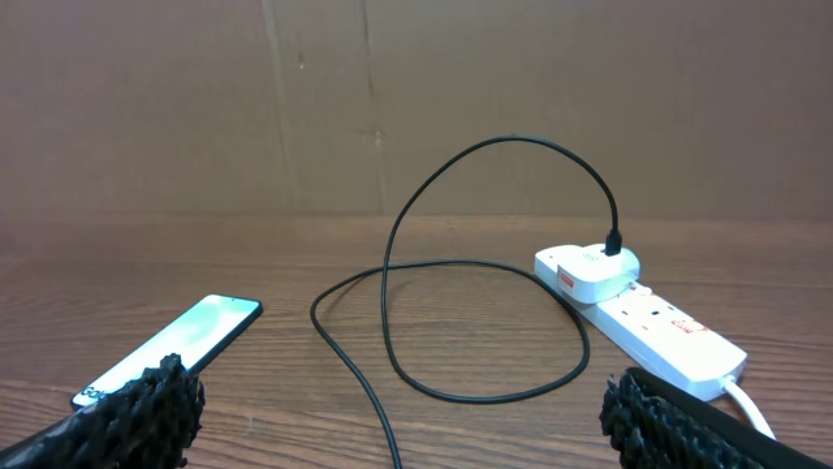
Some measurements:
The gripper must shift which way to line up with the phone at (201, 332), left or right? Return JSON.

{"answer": "left"}

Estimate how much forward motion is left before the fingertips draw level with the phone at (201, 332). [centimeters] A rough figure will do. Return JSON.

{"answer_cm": 25}

